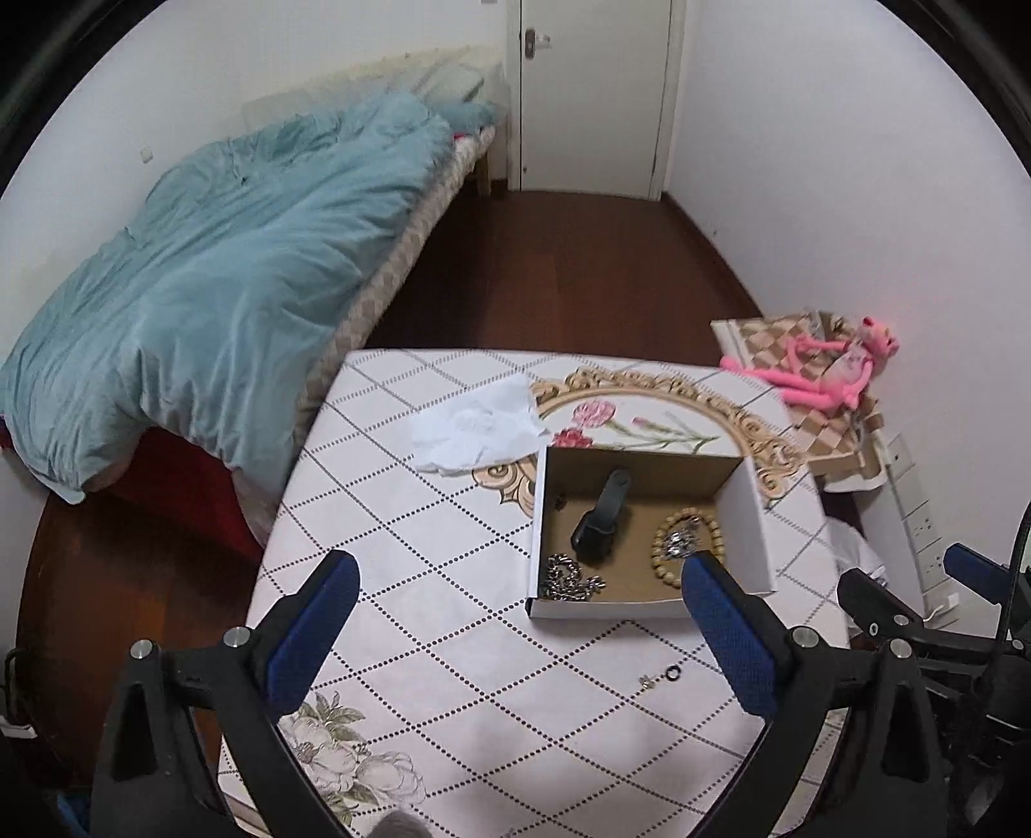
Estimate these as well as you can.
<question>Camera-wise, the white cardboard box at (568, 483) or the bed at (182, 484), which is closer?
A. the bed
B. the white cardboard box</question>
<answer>B</answer>
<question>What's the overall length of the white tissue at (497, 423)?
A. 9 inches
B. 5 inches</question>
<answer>B</answer>
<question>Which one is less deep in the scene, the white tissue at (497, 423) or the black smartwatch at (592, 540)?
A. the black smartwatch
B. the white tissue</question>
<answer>A</answer>
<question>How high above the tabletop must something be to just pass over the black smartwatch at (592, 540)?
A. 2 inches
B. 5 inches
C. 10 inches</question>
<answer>A</answer>
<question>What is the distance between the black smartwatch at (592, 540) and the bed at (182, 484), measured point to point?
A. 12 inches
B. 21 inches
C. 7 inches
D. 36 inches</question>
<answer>B</answer>
